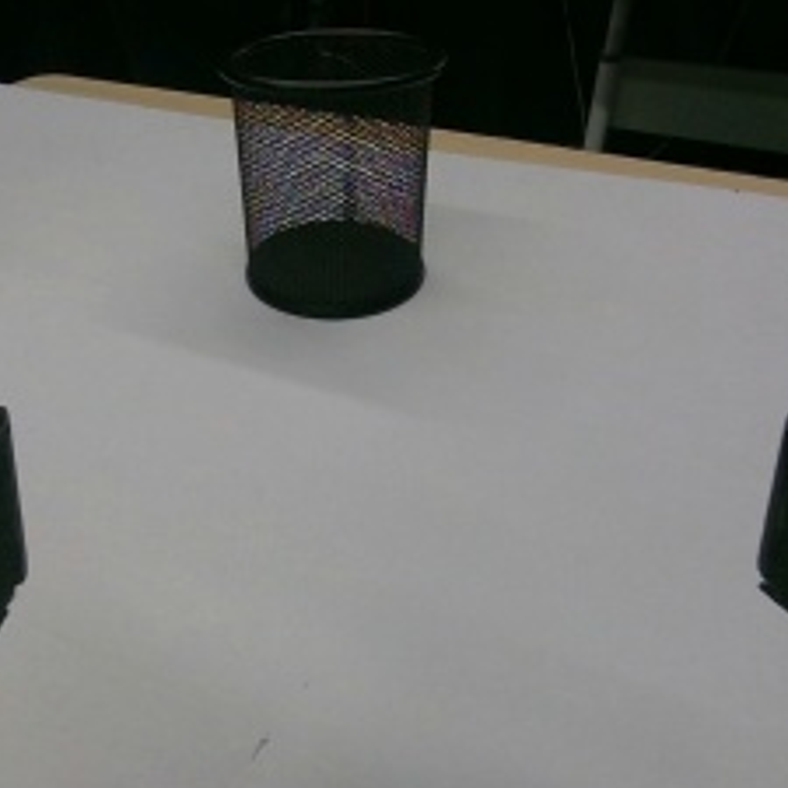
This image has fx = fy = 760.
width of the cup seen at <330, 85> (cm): 7.5
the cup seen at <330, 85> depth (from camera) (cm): 26.9
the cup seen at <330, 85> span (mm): 127
